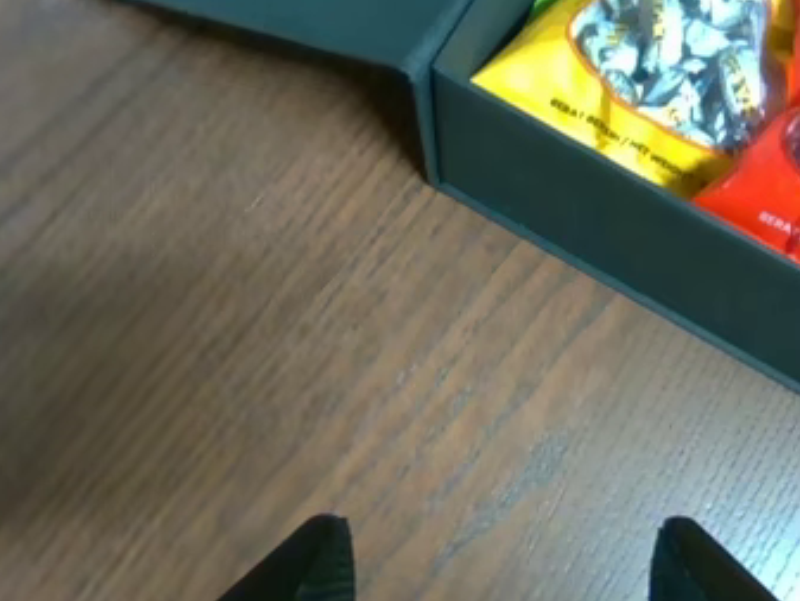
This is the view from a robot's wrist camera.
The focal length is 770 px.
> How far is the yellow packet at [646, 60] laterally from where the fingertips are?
1.8 inches to the right
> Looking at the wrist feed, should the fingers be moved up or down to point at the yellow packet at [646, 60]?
up
